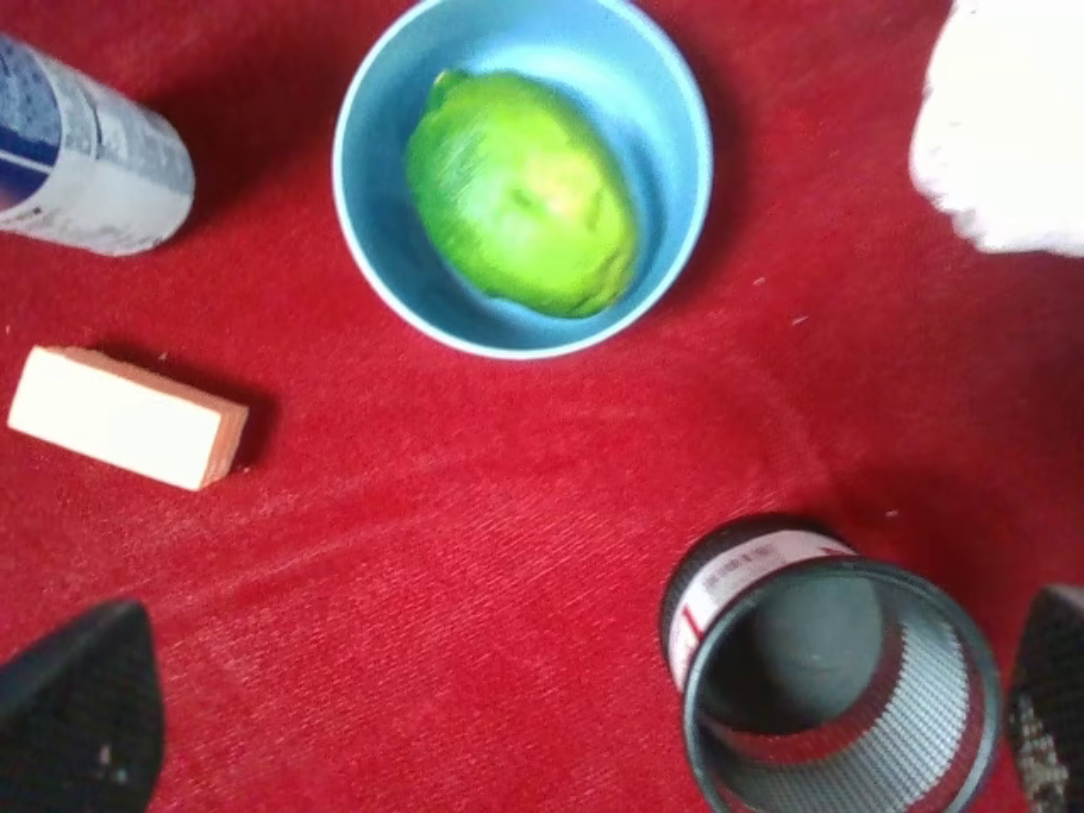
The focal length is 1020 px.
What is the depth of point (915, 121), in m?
0.365
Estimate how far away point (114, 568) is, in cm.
37.5
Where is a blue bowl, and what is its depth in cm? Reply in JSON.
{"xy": [597, 49], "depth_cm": 33.6}
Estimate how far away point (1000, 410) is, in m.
0.376
